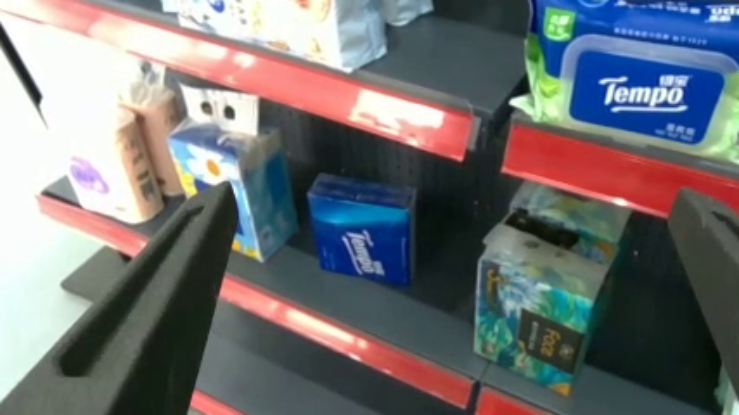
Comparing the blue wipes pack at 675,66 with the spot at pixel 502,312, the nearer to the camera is the blue wipes pack at 675,66.
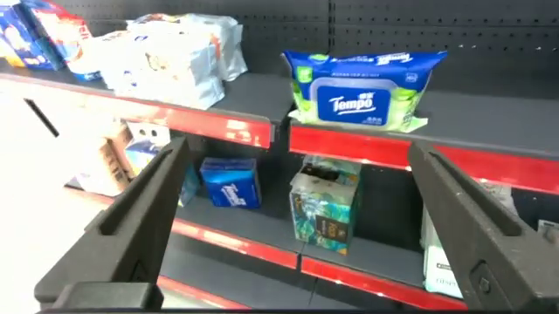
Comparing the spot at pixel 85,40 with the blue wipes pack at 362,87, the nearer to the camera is the blue wipes pack at 362,87.
